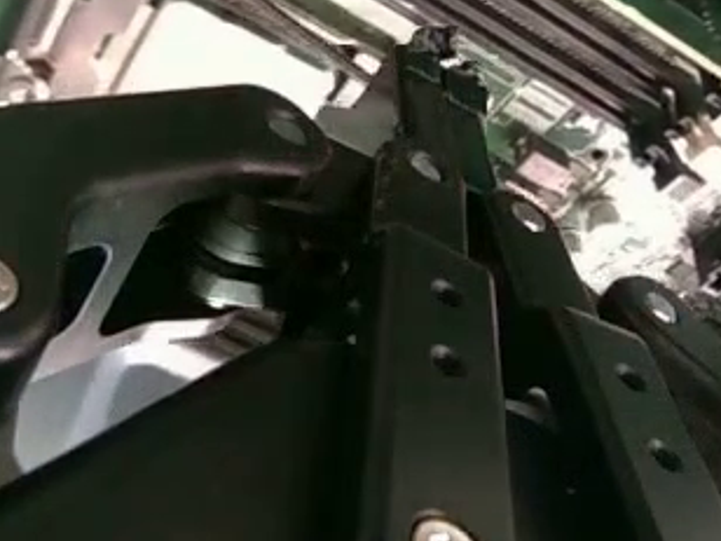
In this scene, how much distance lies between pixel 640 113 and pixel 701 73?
0.016 metres

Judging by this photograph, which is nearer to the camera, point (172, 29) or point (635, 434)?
point (635, 434)

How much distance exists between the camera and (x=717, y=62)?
0.147 m

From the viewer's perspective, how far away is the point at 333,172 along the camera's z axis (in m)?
0.118

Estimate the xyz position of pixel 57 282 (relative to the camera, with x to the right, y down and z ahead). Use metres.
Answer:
(-0.025, 0.001, 0.076)

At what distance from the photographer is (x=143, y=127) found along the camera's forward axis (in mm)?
98

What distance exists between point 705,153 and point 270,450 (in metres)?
0.130

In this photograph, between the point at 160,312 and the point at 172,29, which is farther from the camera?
the point at 172,29

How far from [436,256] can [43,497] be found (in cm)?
4.7

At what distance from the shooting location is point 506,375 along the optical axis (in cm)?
10.5

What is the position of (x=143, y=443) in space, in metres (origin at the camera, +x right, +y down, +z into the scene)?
(-0.016, 0.013, 0.072)

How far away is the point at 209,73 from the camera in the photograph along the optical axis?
18.8cm

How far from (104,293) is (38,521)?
39 millimetres

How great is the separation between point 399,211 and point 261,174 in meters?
0.017

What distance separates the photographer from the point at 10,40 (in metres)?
0.196

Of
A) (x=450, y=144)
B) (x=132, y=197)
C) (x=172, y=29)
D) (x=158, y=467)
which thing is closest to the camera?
(x=158, y=467)

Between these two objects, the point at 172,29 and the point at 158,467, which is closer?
the point at 158,467

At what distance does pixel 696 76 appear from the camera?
0.602ft

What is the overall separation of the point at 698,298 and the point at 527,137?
0.069 m

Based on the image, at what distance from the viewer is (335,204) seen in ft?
0.375

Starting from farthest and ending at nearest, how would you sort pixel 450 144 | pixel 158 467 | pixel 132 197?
pixel 450 144 > pixel 132 197 > pixel 158 467

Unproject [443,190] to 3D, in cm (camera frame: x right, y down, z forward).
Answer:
(1.0, -1.0, 11.7)

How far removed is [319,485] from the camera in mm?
76
